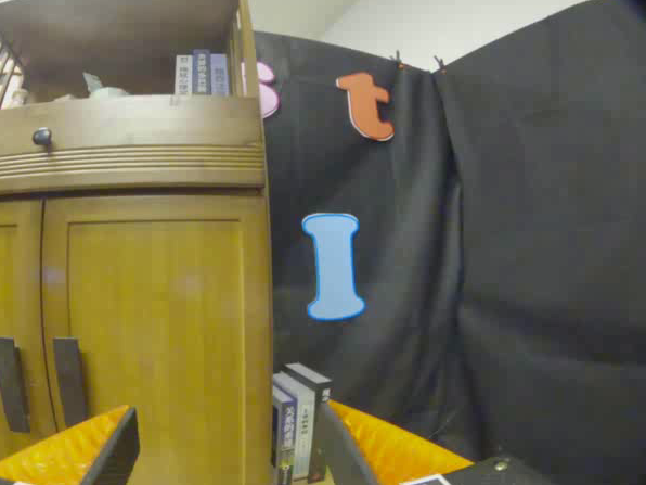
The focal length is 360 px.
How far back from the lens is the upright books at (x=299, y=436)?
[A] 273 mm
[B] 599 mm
B
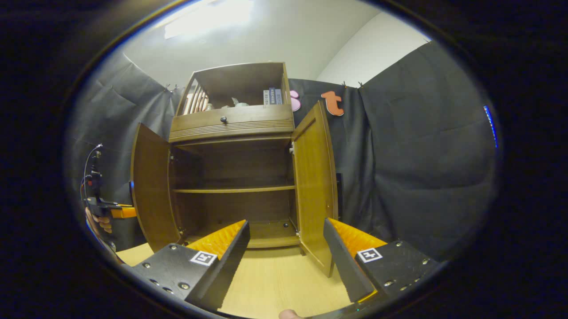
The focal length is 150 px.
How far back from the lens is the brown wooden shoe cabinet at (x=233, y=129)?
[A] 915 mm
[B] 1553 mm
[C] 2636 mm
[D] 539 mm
D
